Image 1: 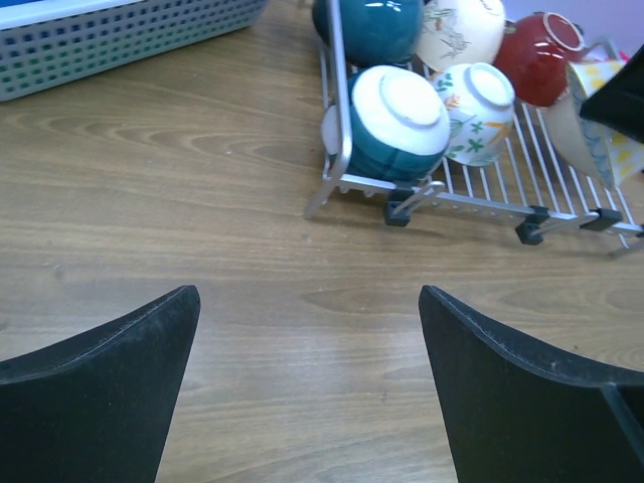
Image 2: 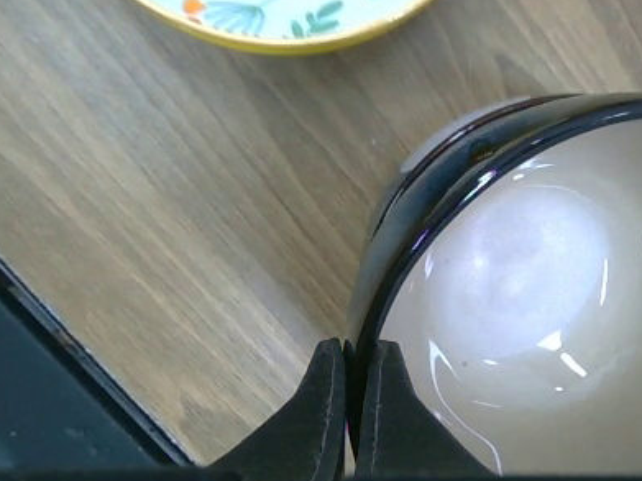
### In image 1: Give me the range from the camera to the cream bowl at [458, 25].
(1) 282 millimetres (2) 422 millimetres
(2)

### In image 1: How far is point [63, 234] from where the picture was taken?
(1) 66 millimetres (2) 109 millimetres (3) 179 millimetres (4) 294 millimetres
(4)

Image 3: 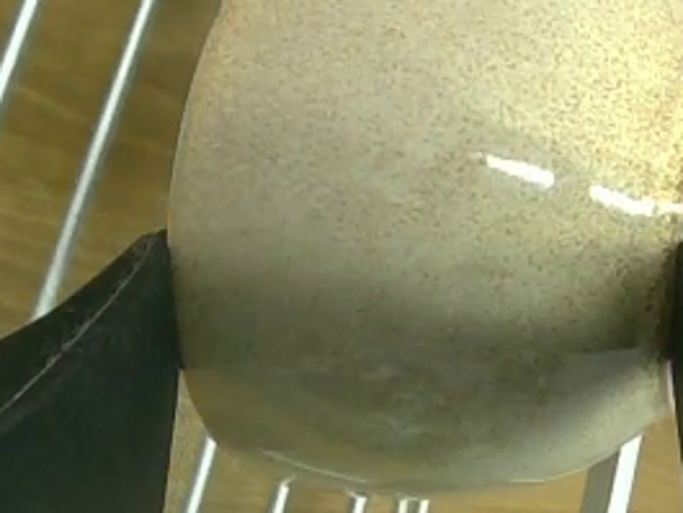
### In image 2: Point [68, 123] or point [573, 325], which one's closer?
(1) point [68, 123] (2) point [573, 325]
(2)

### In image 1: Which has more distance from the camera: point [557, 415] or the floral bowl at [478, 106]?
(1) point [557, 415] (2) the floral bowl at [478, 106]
(2)

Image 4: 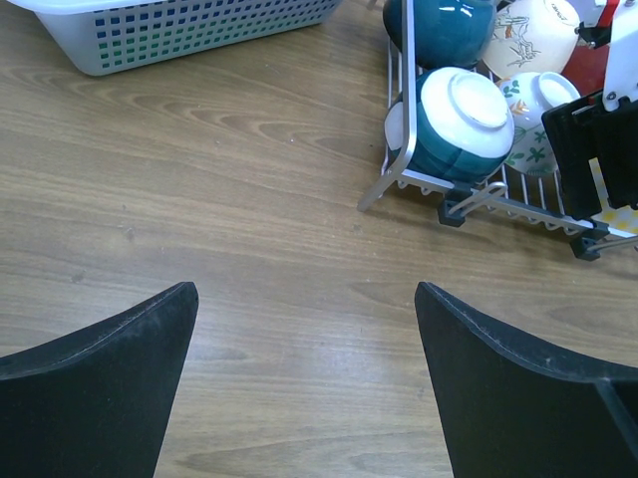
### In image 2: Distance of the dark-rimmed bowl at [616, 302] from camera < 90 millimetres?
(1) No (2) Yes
(1)

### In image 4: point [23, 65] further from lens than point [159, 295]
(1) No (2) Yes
(2)

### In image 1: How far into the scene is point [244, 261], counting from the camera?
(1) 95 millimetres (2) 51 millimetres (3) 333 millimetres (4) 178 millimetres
(3)

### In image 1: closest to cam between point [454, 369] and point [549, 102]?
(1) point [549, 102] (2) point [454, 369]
(2)

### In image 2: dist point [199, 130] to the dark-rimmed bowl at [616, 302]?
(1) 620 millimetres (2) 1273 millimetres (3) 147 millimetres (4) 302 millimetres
(3)

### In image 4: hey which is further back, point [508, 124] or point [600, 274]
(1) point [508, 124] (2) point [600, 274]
(2)

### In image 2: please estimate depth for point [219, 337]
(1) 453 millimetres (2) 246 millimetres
(2)

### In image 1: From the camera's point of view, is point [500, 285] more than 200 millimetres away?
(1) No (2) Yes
(2)

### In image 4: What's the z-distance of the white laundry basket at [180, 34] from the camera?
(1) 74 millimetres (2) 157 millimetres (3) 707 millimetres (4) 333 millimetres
(4)

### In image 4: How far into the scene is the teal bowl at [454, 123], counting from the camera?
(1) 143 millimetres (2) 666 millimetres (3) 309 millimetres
(3)

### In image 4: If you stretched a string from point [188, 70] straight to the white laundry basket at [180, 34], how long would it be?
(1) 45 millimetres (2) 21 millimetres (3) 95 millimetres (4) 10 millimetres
(1)

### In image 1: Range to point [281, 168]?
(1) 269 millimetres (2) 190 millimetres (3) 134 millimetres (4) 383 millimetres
(4)

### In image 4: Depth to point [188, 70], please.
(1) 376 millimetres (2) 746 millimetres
(1)

